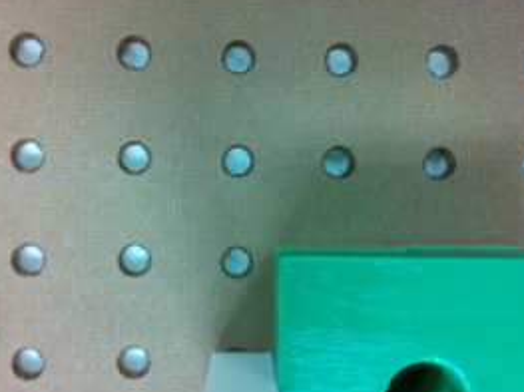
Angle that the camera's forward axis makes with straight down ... 3°
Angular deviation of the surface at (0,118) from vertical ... 90°
